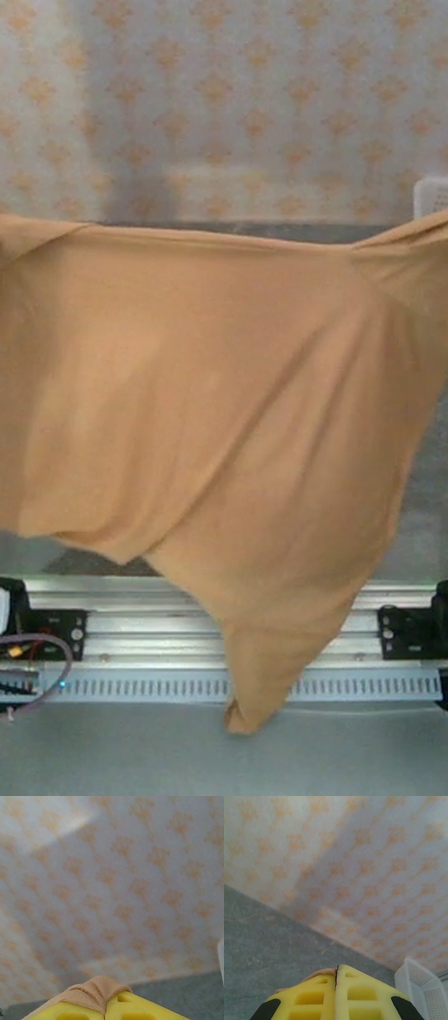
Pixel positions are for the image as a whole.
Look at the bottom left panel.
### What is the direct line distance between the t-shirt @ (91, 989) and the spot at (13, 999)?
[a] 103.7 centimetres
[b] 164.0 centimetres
[a] 103.7 centimetres

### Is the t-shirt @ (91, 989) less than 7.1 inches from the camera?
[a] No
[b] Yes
[b] Yes

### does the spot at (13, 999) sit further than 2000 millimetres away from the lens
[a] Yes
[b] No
[b] No

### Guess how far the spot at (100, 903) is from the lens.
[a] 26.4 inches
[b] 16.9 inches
[a] 26.4 inches

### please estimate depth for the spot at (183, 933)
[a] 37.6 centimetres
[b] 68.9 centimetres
[b] 68.9 centimetres

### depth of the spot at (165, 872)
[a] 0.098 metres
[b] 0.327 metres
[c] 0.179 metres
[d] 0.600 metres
[d] 0.600 metres

